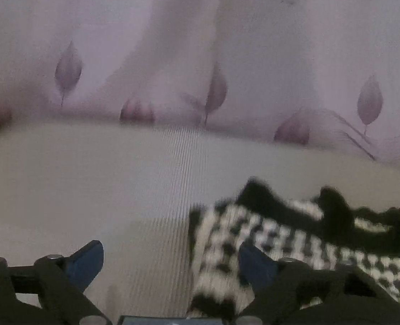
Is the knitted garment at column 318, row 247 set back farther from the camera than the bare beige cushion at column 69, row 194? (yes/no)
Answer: no
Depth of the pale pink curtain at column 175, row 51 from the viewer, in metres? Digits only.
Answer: 0.380
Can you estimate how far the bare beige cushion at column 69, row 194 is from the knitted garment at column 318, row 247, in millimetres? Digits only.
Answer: 251
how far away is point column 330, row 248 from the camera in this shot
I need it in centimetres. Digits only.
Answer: 21.6
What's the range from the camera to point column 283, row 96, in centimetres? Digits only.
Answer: 38.7
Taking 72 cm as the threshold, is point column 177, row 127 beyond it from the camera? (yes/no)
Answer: no
